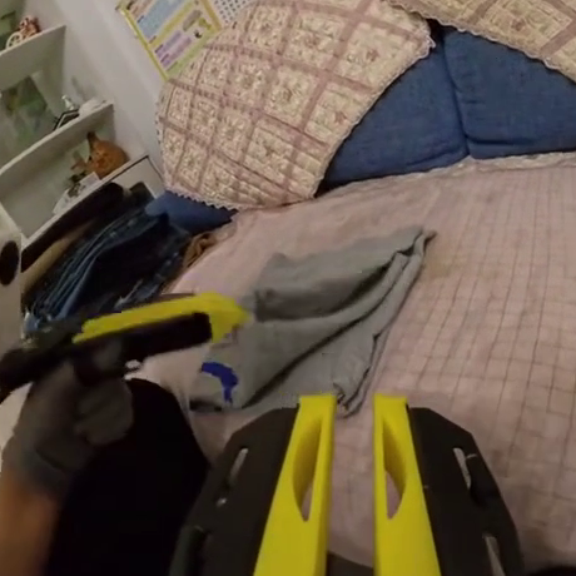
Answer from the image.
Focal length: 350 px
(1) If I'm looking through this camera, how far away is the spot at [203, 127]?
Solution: Its depth is about 146.1 centimeters.
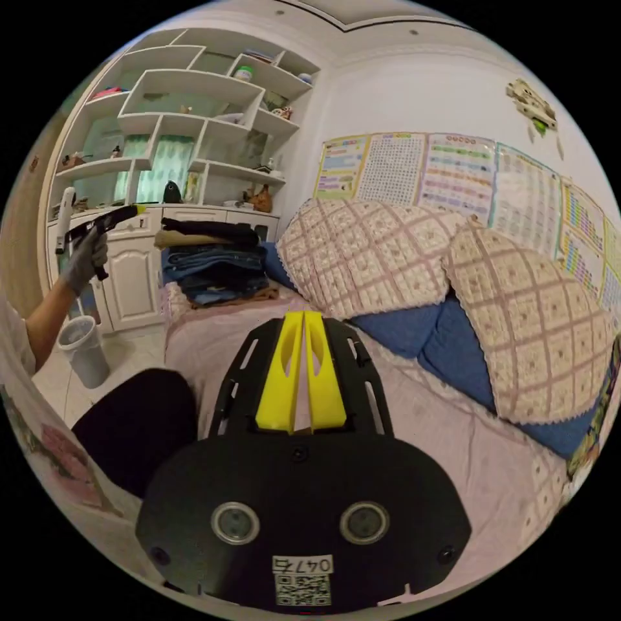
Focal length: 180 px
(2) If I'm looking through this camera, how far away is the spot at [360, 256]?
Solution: Its depth is about 100.5 centimeters.
